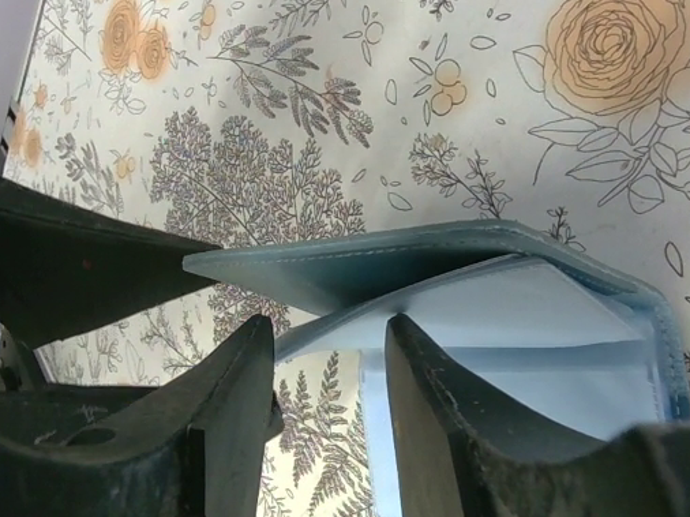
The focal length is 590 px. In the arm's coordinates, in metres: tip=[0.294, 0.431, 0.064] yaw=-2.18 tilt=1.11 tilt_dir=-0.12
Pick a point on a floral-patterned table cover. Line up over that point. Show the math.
Floral-patterned table cover: at (612, 81)
Going straight down, the gripper lands at: (451, 315)
Offset right in the picture: about 0.052 m
Offset up in the picture: about 0.065 m
Picture right, in the arm's axes = (cos(yaw), sin(yaw)) = (cos(-2.18), sin(-2.18)) = (-0.572, -0.820)
Picture up, in the arm's axes = (-sin(yaw), cos(yaw)) = (0.820, -0.572)
Move = offset right * picture right + offset up * picture up = 0.052 * (-0.572, -0.820) + 0.065 * (0.820, -0.572) = (0.024, -0.080) m
New position = tip + move = (0.294, 0.431) + (0.024, -0.080) = (0.318, 0.351) m
Length of the move = sqrt(0.024^2 + (-0.080)^2) = 0.084 m
Lined up already (within 0.02 m)? 0.084 >= 0.02, so no
